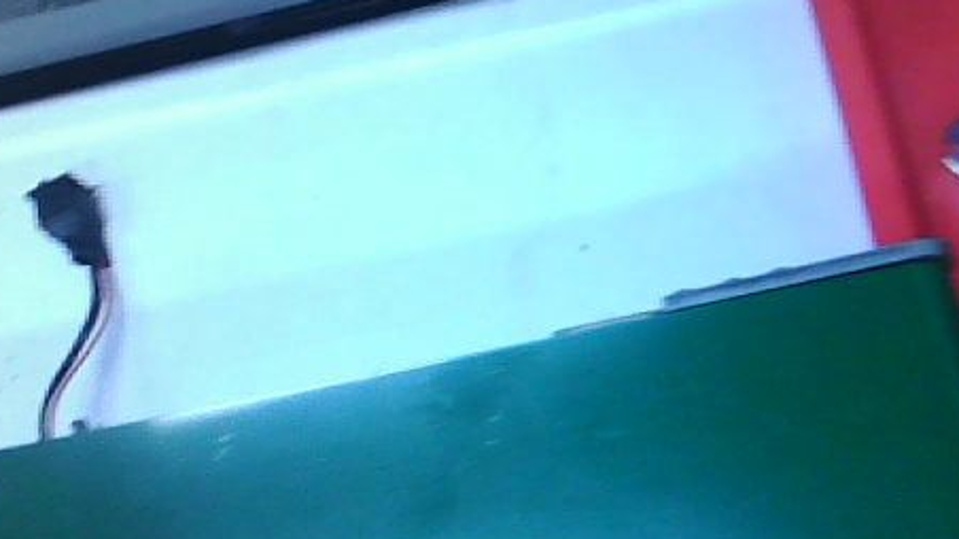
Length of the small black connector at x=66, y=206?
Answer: Roughly 3.7 centimetres
